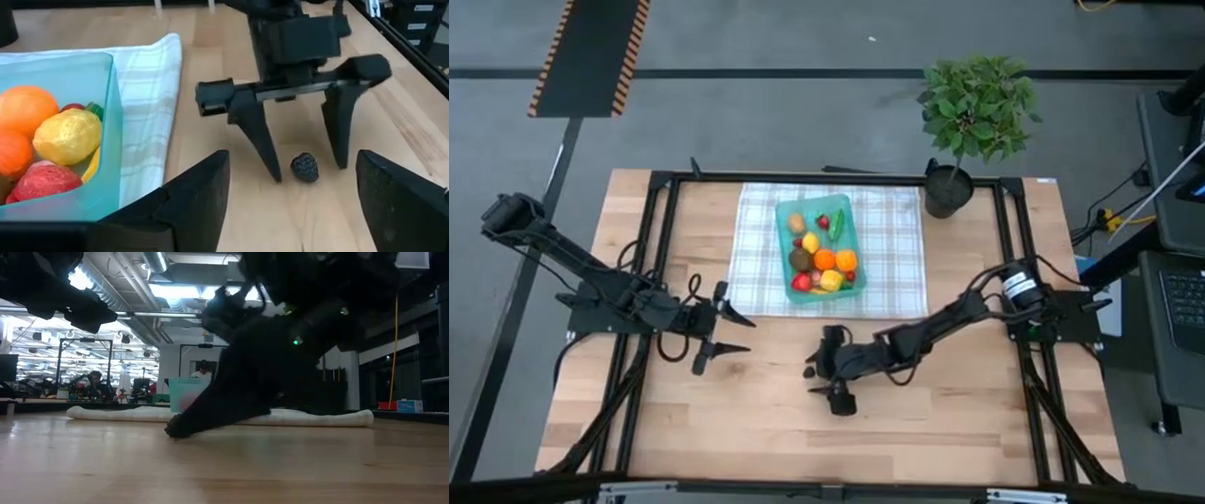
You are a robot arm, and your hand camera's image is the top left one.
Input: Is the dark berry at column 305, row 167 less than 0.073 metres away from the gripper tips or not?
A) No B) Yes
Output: A
